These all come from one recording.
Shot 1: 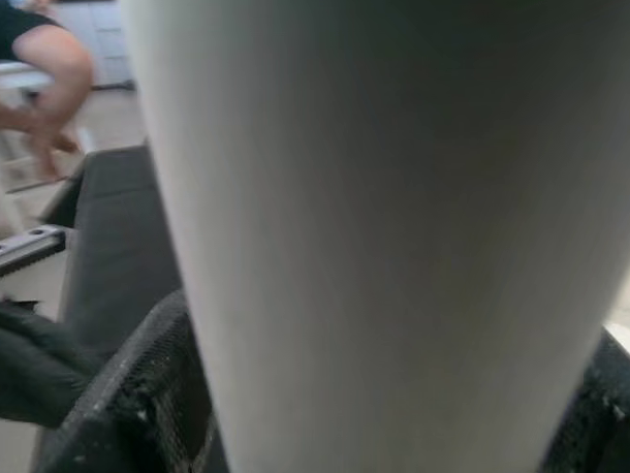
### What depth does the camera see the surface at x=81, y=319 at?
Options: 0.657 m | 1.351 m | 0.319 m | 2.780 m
0.319 m

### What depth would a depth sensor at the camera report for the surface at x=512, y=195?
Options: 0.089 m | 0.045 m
0.045 m

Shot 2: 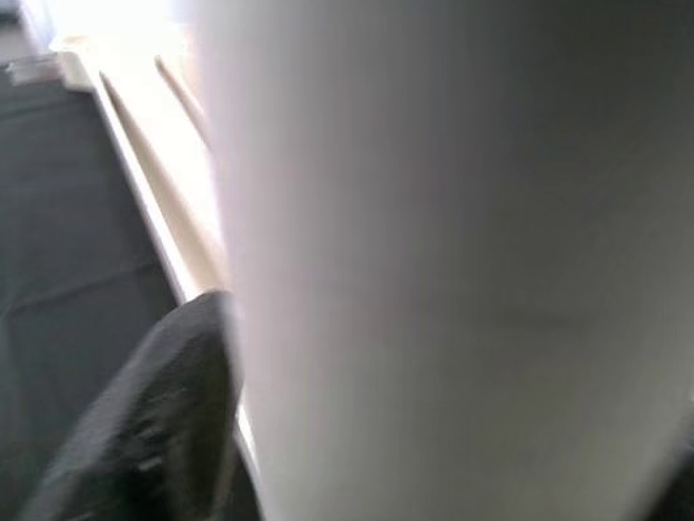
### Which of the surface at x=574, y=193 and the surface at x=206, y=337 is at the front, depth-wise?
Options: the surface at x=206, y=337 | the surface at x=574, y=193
the surface at x=574, y=193

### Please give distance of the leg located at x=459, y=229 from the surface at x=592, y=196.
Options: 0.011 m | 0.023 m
0.011 m

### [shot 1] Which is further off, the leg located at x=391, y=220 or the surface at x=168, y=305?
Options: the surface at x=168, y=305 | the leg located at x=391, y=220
the surface at x=168, y=305

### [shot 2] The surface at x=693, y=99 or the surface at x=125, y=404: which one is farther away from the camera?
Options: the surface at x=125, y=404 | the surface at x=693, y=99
the surface at x=125, y=404

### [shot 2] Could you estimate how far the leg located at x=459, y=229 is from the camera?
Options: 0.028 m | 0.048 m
0.048 m

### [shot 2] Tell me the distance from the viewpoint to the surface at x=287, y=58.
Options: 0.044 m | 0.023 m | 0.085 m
0.044 m

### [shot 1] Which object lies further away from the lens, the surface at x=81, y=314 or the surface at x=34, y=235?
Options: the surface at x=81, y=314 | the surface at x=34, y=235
the surface at x=81, y=314

